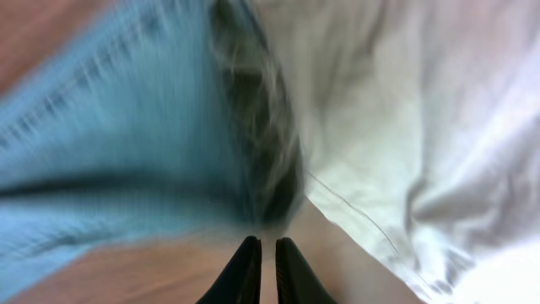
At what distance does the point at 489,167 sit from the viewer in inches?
6.23

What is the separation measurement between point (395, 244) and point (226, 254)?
153 mm

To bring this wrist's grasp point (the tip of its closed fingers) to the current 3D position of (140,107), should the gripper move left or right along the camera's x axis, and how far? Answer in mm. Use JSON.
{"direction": "left", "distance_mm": 80}

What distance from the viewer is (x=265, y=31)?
140 millimetres

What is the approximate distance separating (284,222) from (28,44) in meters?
0.206

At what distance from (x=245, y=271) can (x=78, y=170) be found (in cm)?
19.3

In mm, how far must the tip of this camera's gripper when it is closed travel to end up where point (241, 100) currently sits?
96

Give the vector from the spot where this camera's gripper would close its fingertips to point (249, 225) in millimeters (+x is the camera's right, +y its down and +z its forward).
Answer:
(-15, 29, 138)

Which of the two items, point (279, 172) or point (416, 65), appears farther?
point (279, 172)

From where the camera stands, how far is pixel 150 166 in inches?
7.80

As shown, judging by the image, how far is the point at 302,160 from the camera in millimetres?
189

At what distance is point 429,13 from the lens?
0.404ft

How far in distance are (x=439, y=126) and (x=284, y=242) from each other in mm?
123

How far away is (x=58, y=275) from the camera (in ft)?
0.959

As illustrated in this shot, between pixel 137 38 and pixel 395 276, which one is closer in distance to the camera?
pixel 137 38

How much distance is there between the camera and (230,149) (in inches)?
7.29

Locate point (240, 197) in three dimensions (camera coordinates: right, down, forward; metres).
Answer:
(-0.021, 0.036, 0.212)

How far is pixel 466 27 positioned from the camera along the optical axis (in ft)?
0.398

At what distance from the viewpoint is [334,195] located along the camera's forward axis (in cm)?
20.8

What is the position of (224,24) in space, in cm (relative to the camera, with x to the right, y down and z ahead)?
(-2.2, -6.5, 13.9)

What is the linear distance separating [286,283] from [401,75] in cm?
12.5

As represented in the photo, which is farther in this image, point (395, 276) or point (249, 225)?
point (395, 276)

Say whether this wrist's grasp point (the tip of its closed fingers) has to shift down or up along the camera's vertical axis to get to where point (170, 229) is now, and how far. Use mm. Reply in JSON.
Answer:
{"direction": "down", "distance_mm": 34}

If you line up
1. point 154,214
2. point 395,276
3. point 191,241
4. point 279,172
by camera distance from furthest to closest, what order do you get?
point 395,276 → point 191,241 → point 154,214 → point 279,172

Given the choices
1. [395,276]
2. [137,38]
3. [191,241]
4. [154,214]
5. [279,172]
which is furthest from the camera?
[395,276]

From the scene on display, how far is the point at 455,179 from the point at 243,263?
16.2 centimetres

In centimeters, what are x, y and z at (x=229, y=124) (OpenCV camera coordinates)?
(-2.4, -1.7, 17.4)
